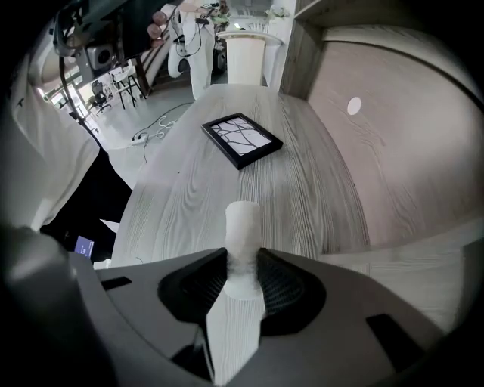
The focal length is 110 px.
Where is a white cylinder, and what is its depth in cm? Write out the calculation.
Location: (243, 231)
Endpoints: (227, 250), (259, 250)
Apparent size = 259 - 227 = 32 px
Actual size ≈ 3.1 cm
Distance = focal length × actual size / apparent size = 110 × 3.1 / 32 = 10.7 cm
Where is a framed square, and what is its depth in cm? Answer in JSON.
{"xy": [240, 139], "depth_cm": 22.3}
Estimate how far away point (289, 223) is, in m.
0.16
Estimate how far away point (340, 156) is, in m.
0.24
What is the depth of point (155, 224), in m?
0.14
